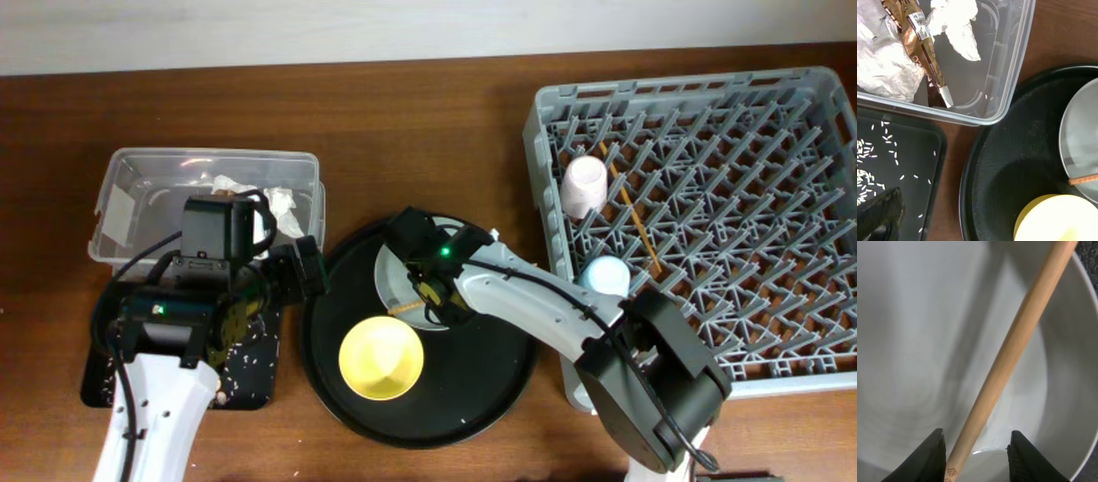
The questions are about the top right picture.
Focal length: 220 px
Query: Where does the white napkin @ x=957, y=24 sit laterally compared with the fingertips? (in metres) Use a full sentence.
Result: The left/right displacement of the white napkin @ x=957, y=24 relative to the tool tip is 0.063 m left.
Query: Where does the brown-gold wrapper @ x=917, y=37 sit laterally compared with the fingertips? (in metres) Use a full sentence.
Result: The left/right displacement of the brown-gold wrapper @ x=917, y=37 relative to the tool tip is 0.103 m left.
Query: How far is the white napkin @ x=957, y=24 in front of your fingers, counting only the gripper's forward direction? (in metres) Use a full sentence.
Result: To be level with the white napkin @ x=957, y=24, the gripper must still advance 0.212 m.
Query: Depth reading at the brown-gold wrapper @ x=917, y=37? (in metres) Use a full sentence.
Result: From where the picture was taken, the brown-gold wrapper @ x=917, y=37 is about 0.238 m away.
Query: What up/down adjustment of the end effector, in its own frame, centers it on the white napkin @ x=957, y=24? (in metres) Use a full sentence.
Result: In the gripper frame, the vertical correction needed to align with the white napkin @ x=957, y=24 is 0.062 m up.
Query: Is the brown-gold wrapper @ x=917, y=37 higher or lower than the gripper's aim point in the wrist camera, and by what distance? (in metres) Use a full sentence.
Result: The TCP, moving up or down in the tool frame to center on the brown-gold wrapper @ x=917, y=37, needs to go 0.050 m up.
